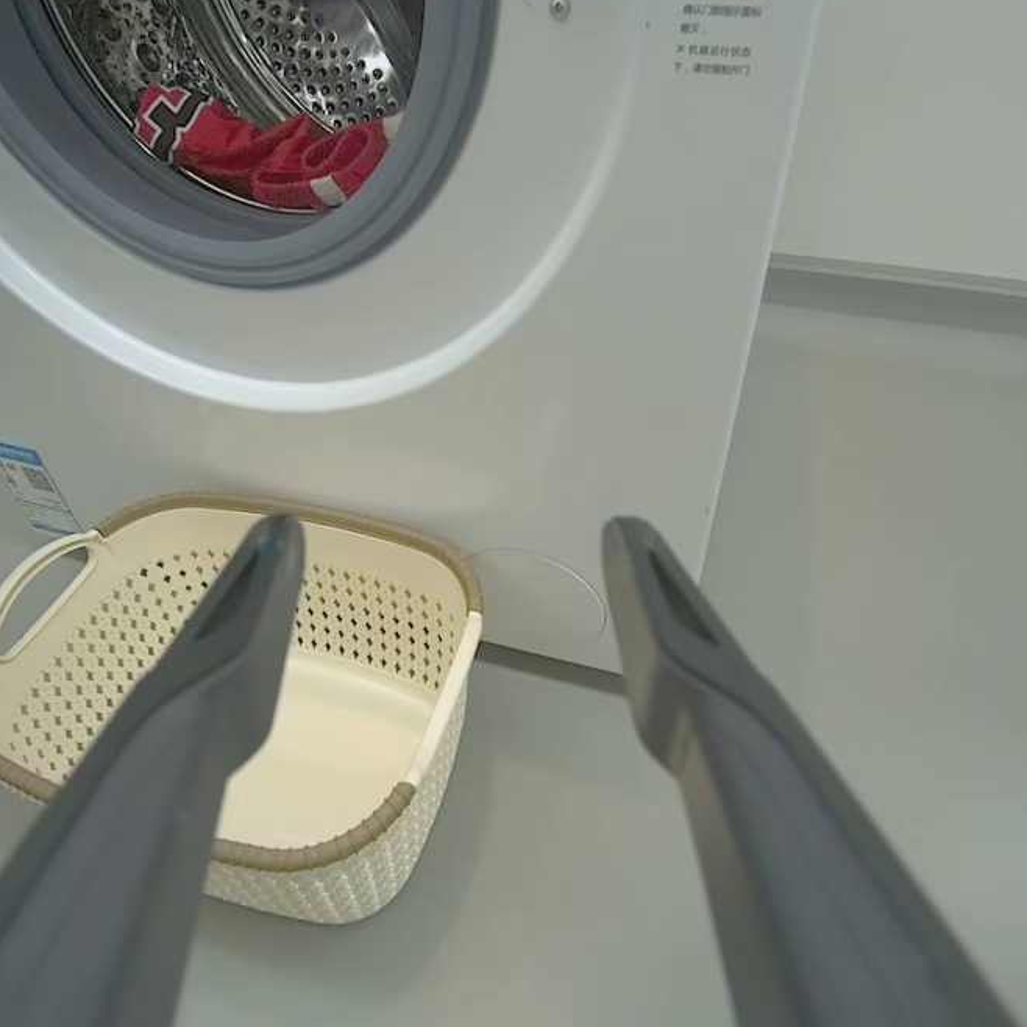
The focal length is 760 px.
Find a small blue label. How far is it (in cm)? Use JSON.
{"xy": [17, 462], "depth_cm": 60.3}
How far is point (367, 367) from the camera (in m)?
0.444
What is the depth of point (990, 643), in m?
0.550
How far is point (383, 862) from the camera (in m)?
0.400
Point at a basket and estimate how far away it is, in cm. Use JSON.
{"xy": [336, 793], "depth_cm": 49.7}
